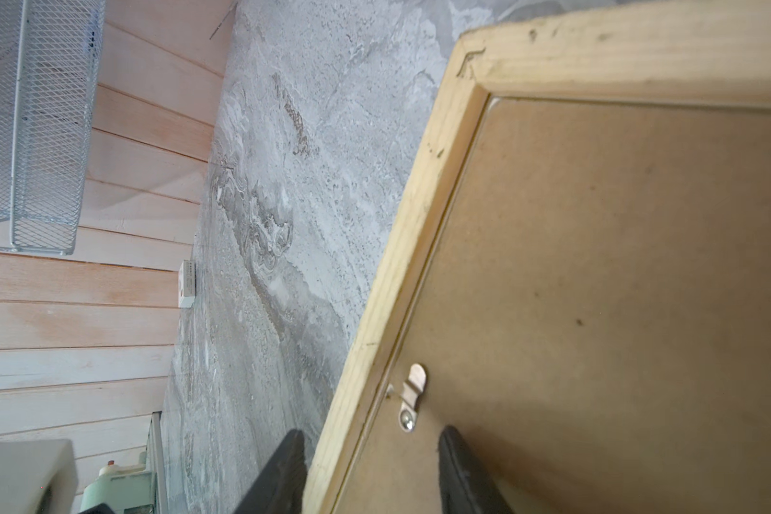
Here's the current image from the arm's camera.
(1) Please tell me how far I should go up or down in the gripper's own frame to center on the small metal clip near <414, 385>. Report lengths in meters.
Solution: Up: 0.003 m
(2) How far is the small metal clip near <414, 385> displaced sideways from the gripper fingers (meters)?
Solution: Right: 0.016 m
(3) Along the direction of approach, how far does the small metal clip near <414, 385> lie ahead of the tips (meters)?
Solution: 0.019 m
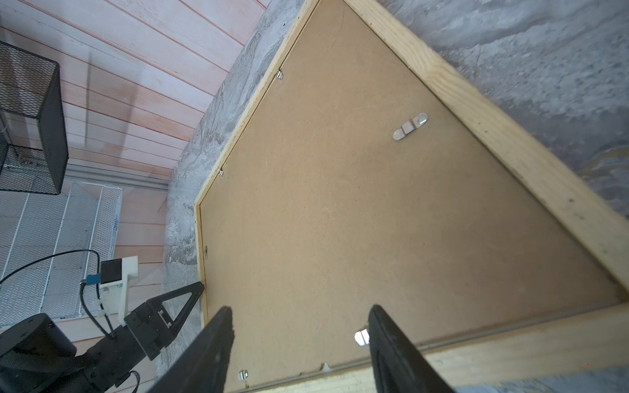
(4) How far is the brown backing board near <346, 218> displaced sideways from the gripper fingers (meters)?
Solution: Right: 0.041 m
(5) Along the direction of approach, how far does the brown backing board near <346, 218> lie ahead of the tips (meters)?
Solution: 0.096 m
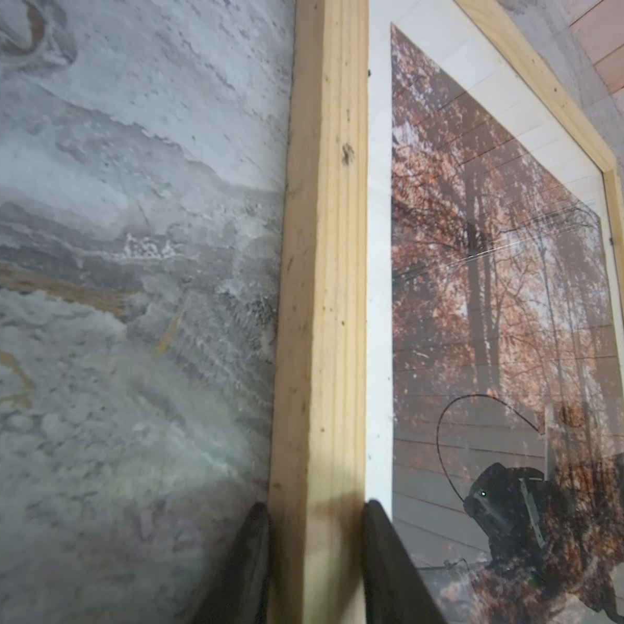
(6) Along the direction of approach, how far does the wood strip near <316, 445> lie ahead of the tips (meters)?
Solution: 0.006 m
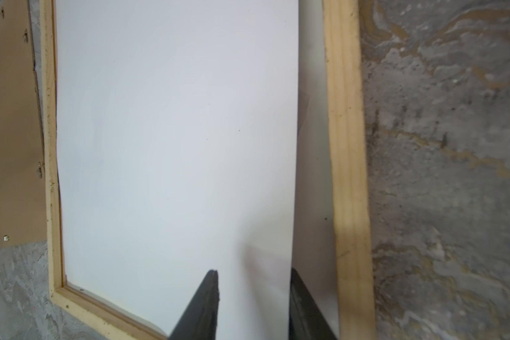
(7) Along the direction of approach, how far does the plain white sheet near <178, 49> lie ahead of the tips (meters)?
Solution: 0.092 m
